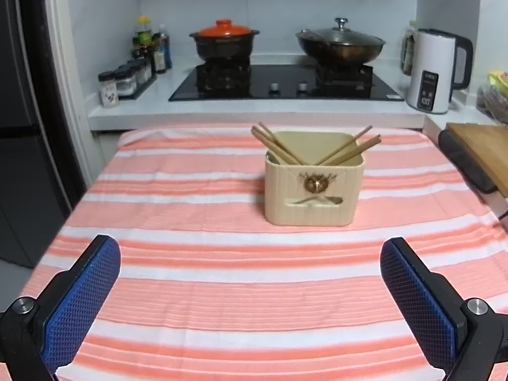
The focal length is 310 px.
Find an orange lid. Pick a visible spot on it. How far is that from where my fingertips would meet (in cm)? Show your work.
Where the fingertips would meet: pixel (247, 231), depth ≈ 13.1 cm
Orange lid: pixel (221, 29), depth ≈ 101.5 cm
Forward = object depth - fingertip depth = 101.5 - 13.1 = 88.4 cm
Right of the fingertips ≈ -9.1 cm
Down from the fingertips ≈ -45.1 cm
Distance = sqrt(forward^2 + right^2 + down^2) = sqrt(88.4^2 + (-9.1)^2 + (-45.1)^2) = 99.7 cm
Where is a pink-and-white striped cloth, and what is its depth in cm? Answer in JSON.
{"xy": [232, 323], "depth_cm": 36.3}
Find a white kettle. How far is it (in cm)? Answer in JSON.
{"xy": [432, 85], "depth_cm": 77.7}
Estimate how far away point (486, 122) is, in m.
0.76
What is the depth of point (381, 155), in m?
0.72
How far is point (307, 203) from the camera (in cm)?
50.3
